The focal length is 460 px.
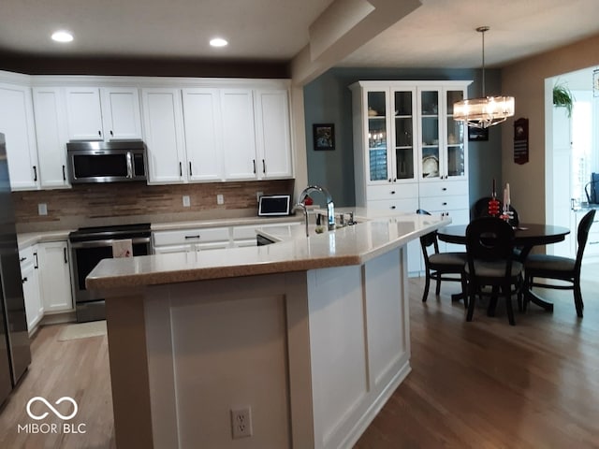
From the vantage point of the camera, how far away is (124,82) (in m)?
4.59

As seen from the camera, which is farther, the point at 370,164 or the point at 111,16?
the point at 370,164

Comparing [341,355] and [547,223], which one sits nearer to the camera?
[341,355]

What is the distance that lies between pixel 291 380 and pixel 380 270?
3.05 feet

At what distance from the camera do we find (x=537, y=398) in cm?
254

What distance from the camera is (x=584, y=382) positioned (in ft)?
8.82

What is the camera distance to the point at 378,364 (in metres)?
2.52

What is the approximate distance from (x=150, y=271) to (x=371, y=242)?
3.08 ft

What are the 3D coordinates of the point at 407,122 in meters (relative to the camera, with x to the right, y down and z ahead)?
(1.30, -1.23, 5.47)

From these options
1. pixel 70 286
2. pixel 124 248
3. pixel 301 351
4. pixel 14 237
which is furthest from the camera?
pixel 70 286

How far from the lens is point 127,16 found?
11.4 feet

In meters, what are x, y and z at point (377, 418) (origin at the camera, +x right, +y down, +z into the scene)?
(0.41, 1.02, 2.40)

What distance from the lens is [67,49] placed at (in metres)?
4.27

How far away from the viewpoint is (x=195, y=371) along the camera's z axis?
1.75 meters

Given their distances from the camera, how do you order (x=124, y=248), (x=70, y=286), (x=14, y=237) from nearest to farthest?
(x=124, y=248)
(x=14, y=237)
(x=70, y=286)

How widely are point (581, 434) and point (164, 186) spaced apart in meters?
4.30

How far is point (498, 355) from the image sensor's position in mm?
3137

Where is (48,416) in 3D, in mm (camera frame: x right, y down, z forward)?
(-1437, 1100, 2611)

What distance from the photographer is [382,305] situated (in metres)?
2.57

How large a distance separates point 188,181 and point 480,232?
294cm

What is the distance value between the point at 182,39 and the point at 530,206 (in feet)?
14.8

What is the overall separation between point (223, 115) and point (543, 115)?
3.76m

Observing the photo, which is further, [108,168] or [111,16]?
[108,168]
